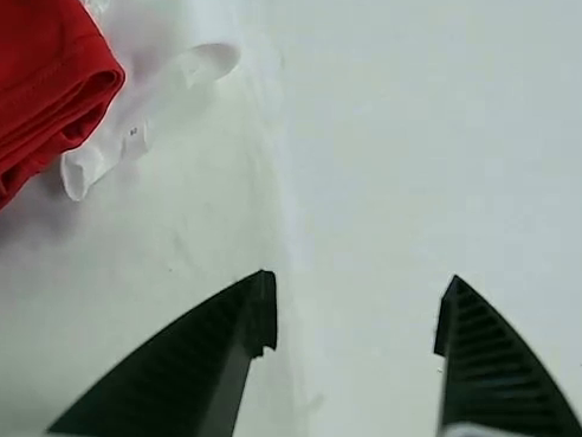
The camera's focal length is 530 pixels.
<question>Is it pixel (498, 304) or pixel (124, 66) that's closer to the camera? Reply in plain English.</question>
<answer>Of pixel (498, 304) and pixel (124, 66), the one in front from the camera's view is pixel (124, 66).</answer>
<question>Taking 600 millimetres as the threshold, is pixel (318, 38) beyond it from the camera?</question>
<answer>No</answer>
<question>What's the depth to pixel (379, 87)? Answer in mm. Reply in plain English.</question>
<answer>Relative to the camera, pixel (379, 87) sits at a depth of 286 millimetres.</answer>
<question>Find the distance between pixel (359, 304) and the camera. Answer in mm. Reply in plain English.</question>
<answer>In camera coordinates, pixel (359, 304) has a depth of 273 millimetres.</answer>
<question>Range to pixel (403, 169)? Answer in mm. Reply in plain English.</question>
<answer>The depth at pixel (403, 169) is 284 millimetres.</answer>
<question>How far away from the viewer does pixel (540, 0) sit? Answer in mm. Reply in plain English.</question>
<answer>From the lens, pixel (540, 0) is about 303 millimetres away.</answer>
